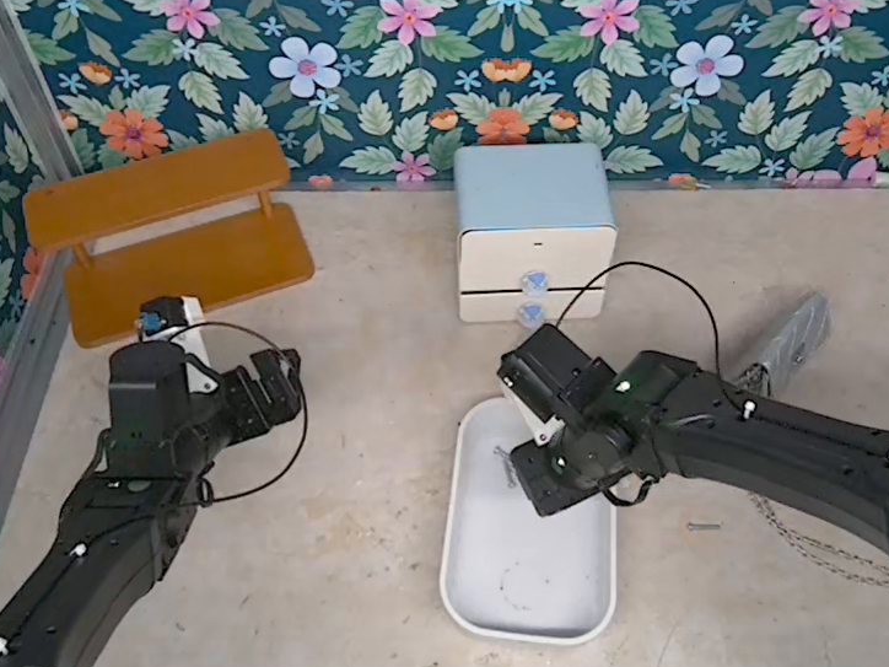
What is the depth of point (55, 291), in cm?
114.1
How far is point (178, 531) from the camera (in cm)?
65.7
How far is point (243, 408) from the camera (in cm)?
78.9
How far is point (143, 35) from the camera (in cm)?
107.5
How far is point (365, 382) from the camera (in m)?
1.04
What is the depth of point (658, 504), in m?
0.93
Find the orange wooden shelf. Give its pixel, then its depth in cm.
(267, 249), 116.1 cm
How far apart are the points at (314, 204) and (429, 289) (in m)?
0.23
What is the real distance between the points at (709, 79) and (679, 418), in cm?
65.1
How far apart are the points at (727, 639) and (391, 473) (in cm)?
37.0
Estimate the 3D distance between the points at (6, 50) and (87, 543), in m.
0.71
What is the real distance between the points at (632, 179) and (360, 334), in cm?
45.1
